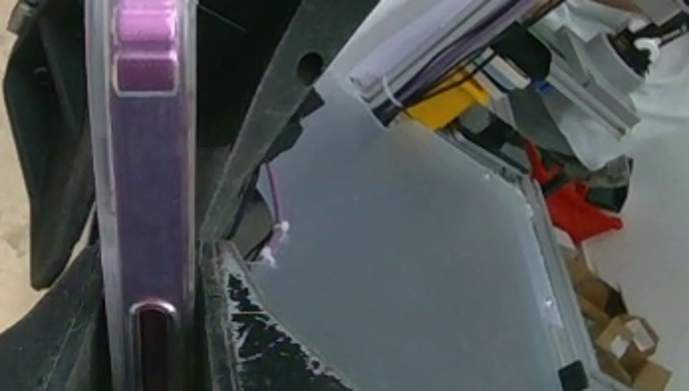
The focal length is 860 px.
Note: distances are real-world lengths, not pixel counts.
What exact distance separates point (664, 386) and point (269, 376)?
312.2cm

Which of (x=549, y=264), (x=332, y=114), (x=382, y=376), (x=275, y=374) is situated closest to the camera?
(x=275, y=374)

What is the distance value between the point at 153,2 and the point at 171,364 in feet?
0.15

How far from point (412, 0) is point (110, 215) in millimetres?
451

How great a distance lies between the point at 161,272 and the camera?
0.329 ft

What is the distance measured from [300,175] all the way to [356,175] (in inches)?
3.50

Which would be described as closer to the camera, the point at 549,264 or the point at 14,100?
the point at 14,100

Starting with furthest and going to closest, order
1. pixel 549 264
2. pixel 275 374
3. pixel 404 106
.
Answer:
pixel 549 264 > pixel 404 106 > pixel 275 374

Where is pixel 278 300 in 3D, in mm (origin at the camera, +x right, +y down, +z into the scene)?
(-51, 77, 644)

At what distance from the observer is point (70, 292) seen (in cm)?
11.1

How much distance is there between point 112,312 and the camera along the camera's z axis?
0.10m

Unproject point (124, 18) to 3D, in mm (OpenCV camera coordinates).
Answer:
(-22, -18, 83)

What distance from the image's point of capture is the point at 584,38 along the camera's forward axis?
1.56 meters

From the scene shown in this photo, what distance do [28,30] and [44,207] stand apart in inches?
2.42

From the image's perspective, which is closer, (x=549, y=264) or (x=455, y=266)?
(x=455, y=266)

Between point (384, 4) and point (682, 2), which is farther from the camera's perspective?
point (682, 2)

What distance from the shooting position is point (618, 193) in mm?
3190

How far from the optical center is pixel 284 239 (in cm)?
68.7

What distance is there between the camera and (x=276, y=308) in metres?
0.64

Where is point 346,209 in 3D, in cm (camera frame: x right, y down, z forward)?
(-0.2, 1.1, 78.7)

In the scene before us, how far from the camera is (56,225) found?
0.20m

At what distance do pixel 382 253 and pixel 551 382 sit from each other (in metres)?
0.23

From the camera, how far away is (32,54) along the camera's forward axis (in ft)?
0.80
